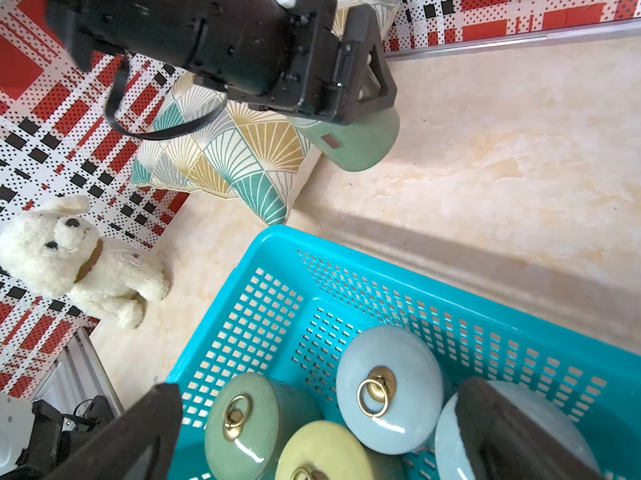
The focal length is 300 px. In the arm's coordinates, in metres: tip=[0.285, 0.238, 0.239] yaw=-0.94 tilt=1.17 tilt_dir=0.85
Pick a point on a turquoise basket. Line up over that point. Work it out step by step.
Turquoise basket: pixel (305, 291)
Spot straight below the gripper: (416, 445)
Gap right in the picture ≈ -0.123 m
Gap up in the picture ≈ 0.162 m
Picture right, in the arm's axes = (cos(yaw), sin(yaw)) = (cos(-0.94), sin(-0.94)) = (0.590, -0.808)
Picture up, in the arm's axes = (-sin(yaw), cos(yaw)) = (0.808, 0.590)
Move = gap right × picture right + gap up × picture up = -0.123 × (0.590, -0.808) + 0.162 × (0.808, 0.590) = (0.058, 0.195) m
Target = tip + move = (0.285, 0.238) + (0.058, 0.195) = (0.343, 0.433) m
Distance to move = √(0.058² + 0.195²) = 0.203 m
Already lined up (within 0.02 m)? 0.203 ≥ 0.02, so no
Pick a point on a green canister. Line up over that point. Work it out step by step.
Green canister: pixel (258, 412)
Spot straight below the gripper: (416, 445)
Gap right in the picture ≈ -0.128 m
Gap up in the picture ≈ 0.025 m
Picture right, in the arm's axes = (cos(yaw), sin(yaw)) = (cos(-0.94), sin(-0.94)) = (0.590, -0.808)
Picture up, in the arm's axes = (-sin(yaw), cos(yaw)) = (0.808, 0.590)
Move = gap right × picture right + gap up × picture up = -0.128 × (0.590, -0.808) + 0.025 × (0.808, 0.590) = (-0.055, 0.118) m
Target = tip + move = (0.285, 0.238) + (-0.055, 0.118) = (0.230, 0.356) m
Distance to move = √((-0.055)² + 0.118²) = 0.130 m
Already lined up (within 0.02 m)? 0.130 ≥ 0.02, so no
